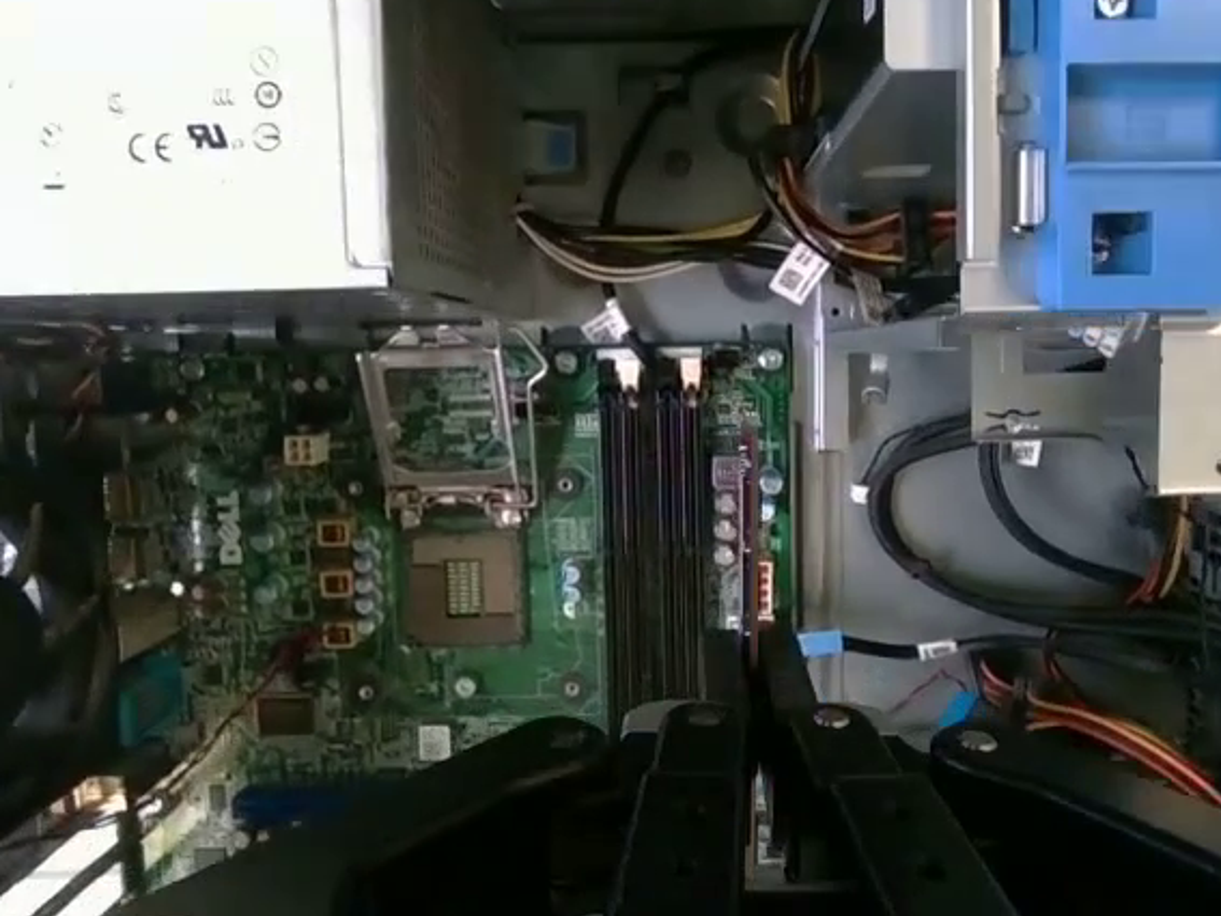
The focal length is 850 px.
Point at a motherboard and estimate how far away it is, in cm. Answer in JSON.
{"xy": [367, 632], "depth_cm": 29.7}
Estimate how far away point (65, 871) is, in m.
0.280
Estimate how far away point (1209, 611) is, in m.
0.288
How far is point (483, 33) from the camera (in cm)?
24.4
